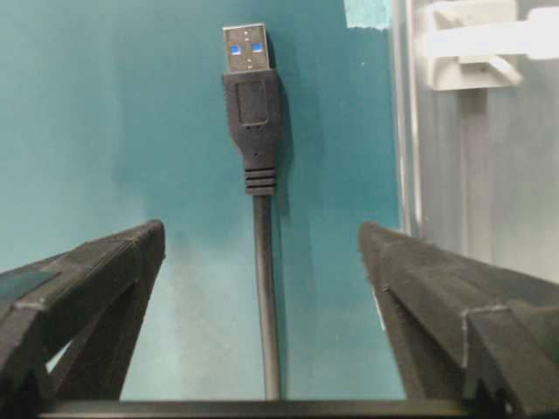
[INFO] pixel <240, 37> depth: 16 centimetres.
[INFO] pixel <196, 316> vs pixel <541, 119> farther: Pixel <196, 316>.
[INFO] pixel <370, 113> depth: 17 centimetres.
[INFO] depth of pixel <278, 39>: 16 centimetres.
